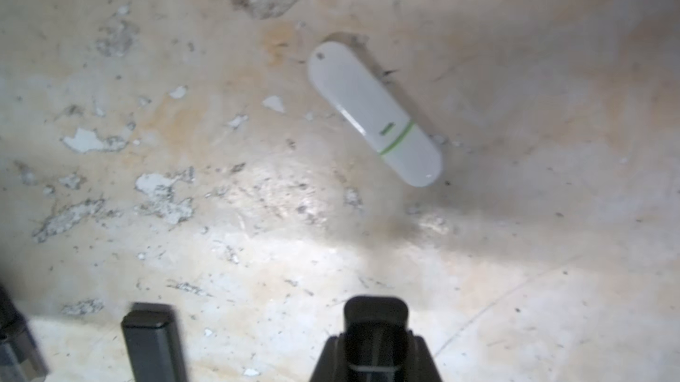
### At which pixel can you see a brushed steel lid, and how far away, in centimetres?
Not found

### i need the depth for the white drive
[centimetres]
11.5 cm

